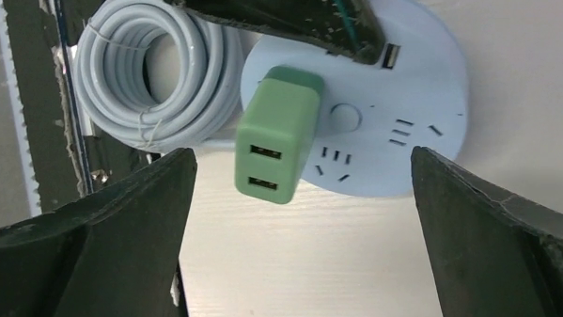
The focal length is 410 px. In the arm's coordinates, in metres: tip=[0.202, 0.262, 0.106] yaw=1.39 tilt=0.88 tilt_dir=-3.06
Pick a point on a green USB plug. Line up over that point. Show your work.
Green USB plug: pixel (275, 134)
Where the gripper would land: (302, 153)
Gap right in the picture ≈ -0.009 m
Gap up in the picture ≈ 0.008 m
Picture right, in the arm's axes = (cos(yaw), sin(yaw)) = (cos(1.39), sin(1.39)) = (0.180, 0.984)
Picture up, in the arm's axes = (-sin(yaw), cos(yaw)) = (-0.984, 0.180)
Move = gap right · picture right + gap up · picture up = -0.009 · (0.180, 0.984) + 0.008 · (-0.984, 0.180) = (-0.009, -0.007) m
Goal = tip + move = (0.202, 0.262) + (-0.009, -0.007) = (0.193, 0.255) m
Length of the move = √((-0.009)² + (-0.007)²) = 0.011 m
Lined up to begin with (within 0.02 m)? 0.011 < 0.02, so yes
